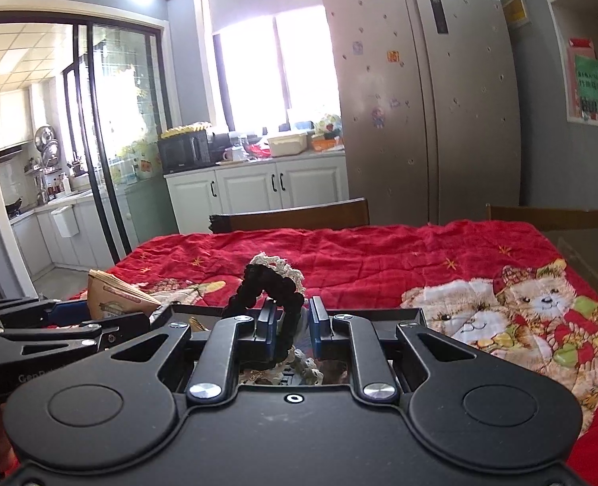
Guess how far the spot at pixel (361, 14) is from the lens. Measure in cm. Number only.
104.6
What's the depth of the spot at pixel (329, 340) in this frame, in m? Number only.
0.091
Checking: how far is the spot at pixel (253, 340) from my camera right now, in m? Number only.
0.089
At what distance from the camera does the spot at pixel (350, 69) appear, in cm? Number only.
117.7
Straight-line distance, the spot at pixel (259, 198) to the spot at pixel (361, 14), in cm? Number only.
129.1
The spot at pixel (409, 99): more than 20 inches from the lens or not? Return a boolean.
true
